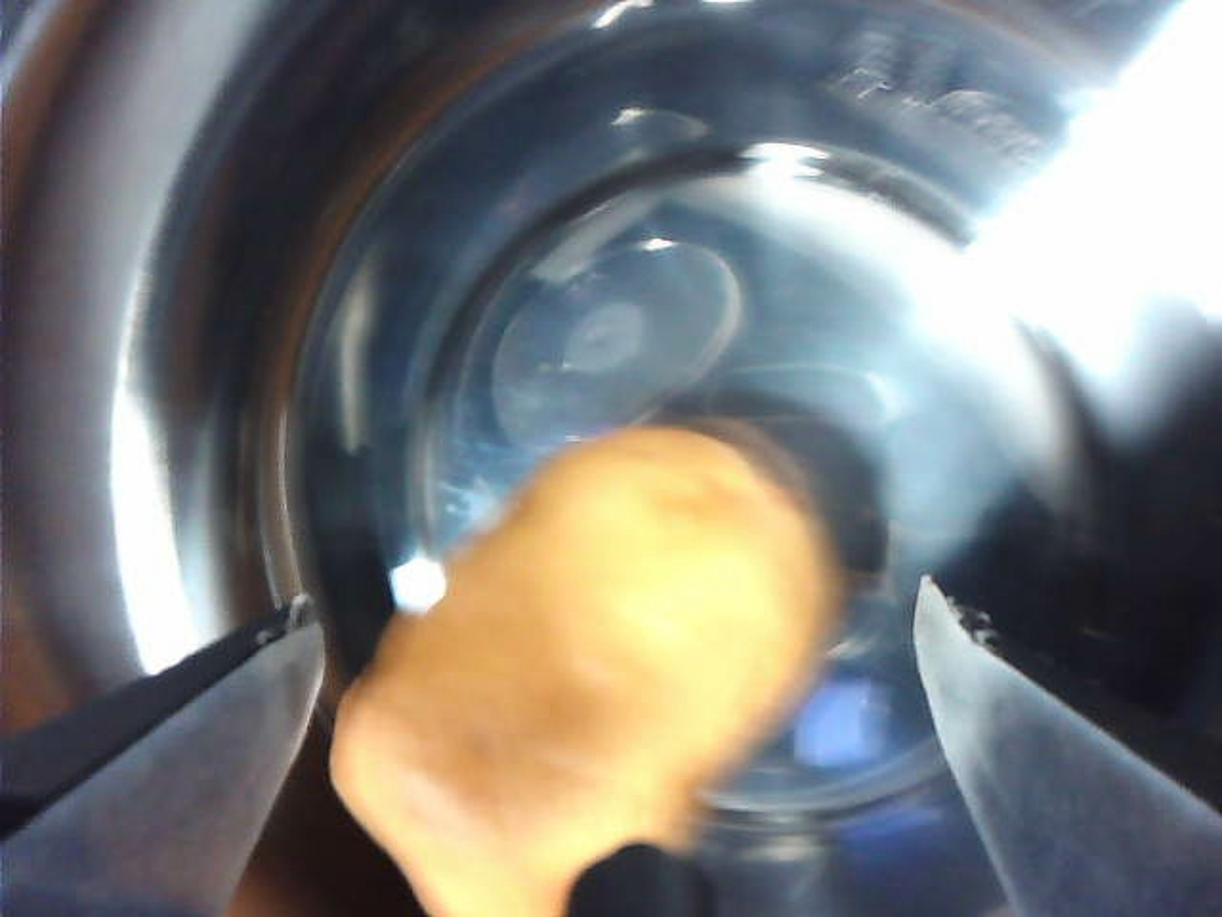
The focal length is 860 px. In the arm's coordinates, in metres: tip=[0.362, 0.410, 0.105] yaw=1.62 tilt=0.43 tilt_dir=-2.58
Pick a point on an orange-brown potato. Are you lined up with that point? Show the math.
Orange-brown potato: at (590, 650)
Spot straight below the gripper: (625, 622)
Error right in the image ≈ -0.001 m
Error up in the image ≈ -0.001 m
Image right, in the arm's axes = (cos(yaw), sin(yaw)) = (cos(1.62), sin(1.62)) = (-0.049, 0.999)
Image up, in the arm's axes = (-sin(yaw), cos(yaw)) = (-0.999, -0.049)
Move = error right * image right + error up * image up = -0.001 * (-0.049, 0.999) + (-0.001) * (-0.999, -0.049) = (0.001, -0.001) m
Target = tip + move = (0.362, 0.410) + (0.001, -0.001) = (0.363, 0.409) m
Length of the move = sqrt(0.001^2 + (-0.001)^2) = 0.001 m
Lined up (within 0.02 m)? 0.001 < 0.02, so yes
